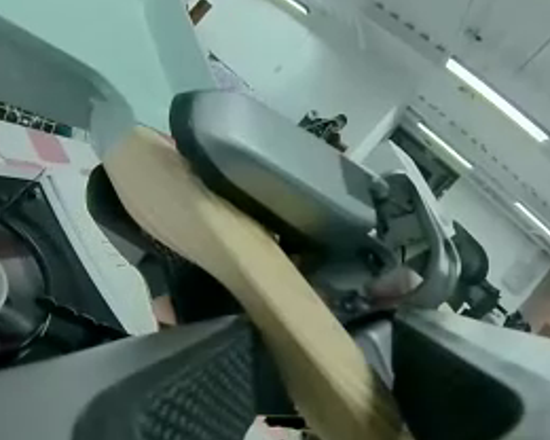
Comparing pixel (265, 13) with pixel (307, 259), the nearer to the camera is pixel (307, 259).
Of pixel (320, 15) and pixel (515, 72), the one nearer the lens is pixel (515, 72).
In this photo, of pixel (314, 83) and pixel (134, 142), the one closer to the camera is pixel (134, 142).
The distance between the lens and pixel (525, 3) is 1.54 m.
